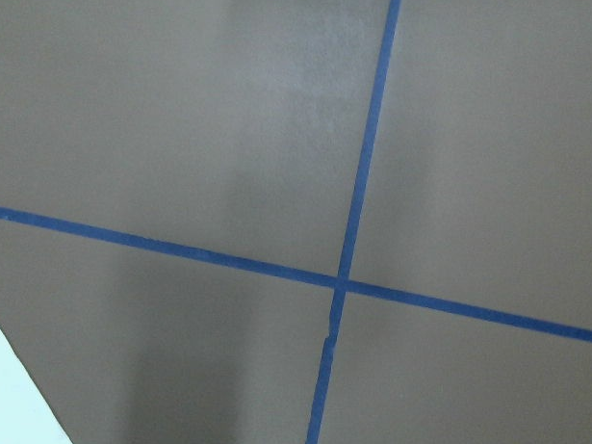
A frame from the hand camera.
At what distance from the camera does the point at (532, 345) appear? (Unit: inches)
14.8 inches
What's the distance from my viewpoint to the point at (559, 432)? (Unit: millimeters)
367 millimeters
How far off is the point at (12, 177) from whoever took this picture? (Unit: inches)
15.0 inches
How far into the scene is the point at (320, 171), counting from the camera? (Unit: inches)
15.3 inches
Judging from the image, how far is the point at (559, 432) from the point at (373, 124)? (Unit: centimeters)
30.3 centimeters
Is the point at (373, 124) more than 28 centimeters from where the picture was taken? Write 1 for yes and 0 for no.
1
